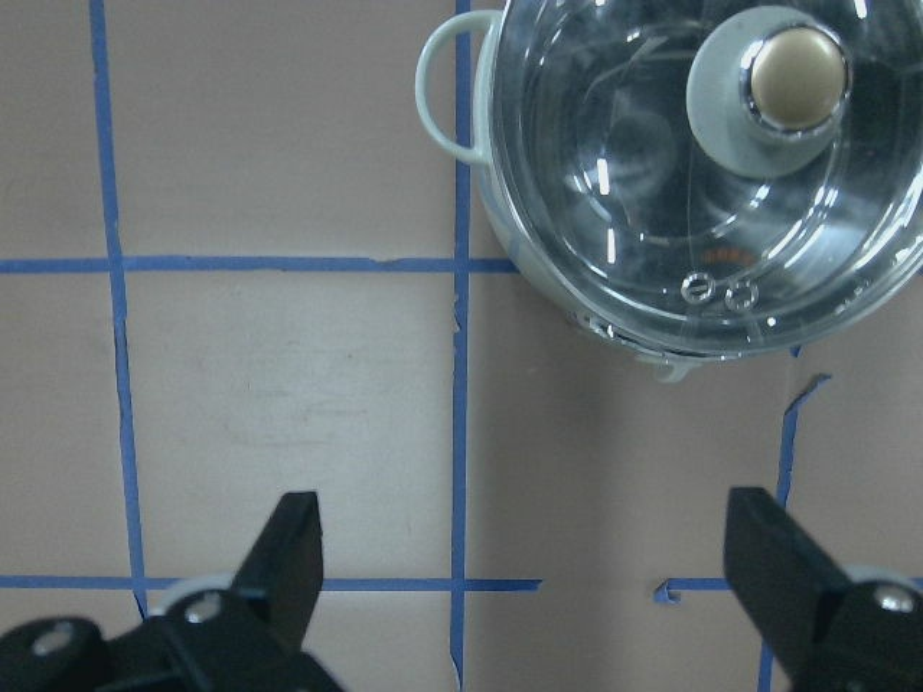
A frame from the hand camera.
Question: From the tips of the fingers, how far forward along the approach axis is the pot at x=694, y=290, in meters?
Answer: 0.191

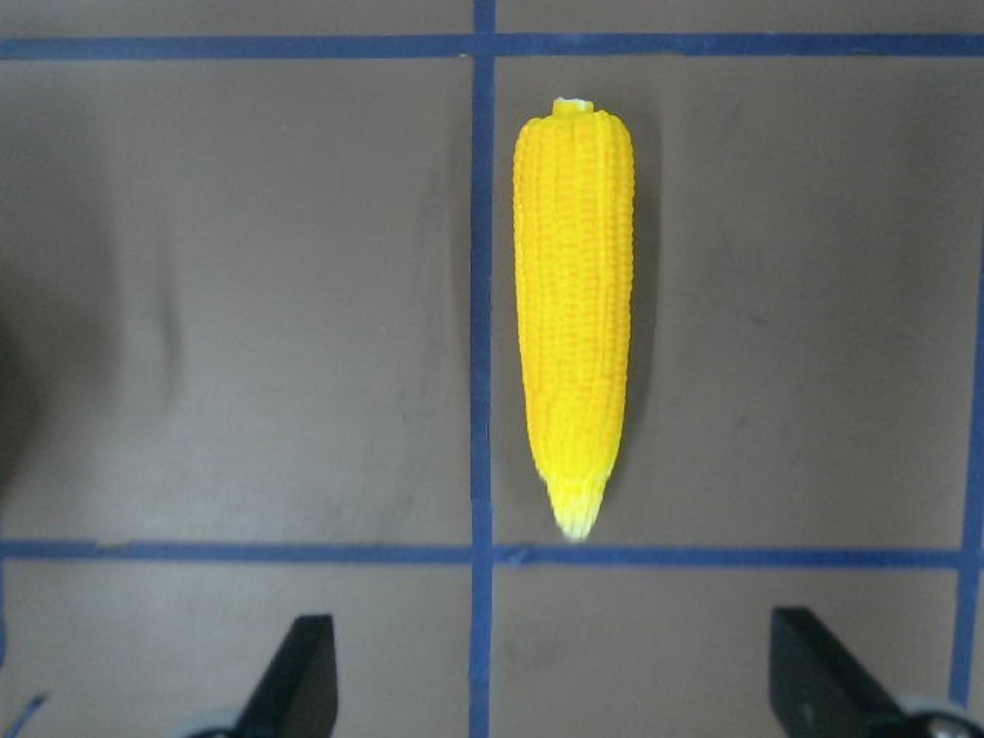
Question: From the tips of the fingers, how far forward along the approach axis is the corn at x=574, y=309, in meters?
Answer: 0.134

